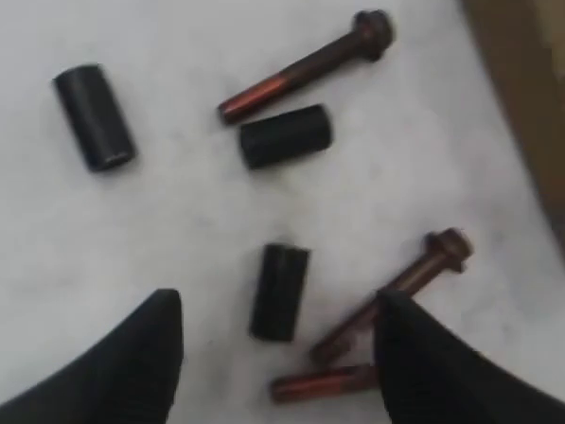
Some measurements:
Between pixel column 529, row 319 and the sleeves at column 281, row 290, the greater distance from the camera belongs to pixel column 529, row 319.
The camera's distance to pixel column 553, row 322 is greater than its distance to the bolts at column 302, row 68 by 36 millimetres.
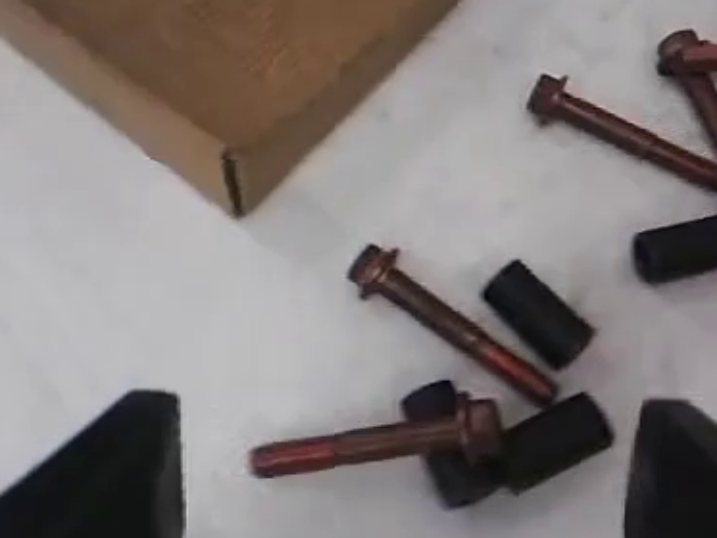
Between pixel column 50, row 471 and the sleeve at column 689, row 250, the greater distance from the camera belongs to the sleeve at column 689, row 250.
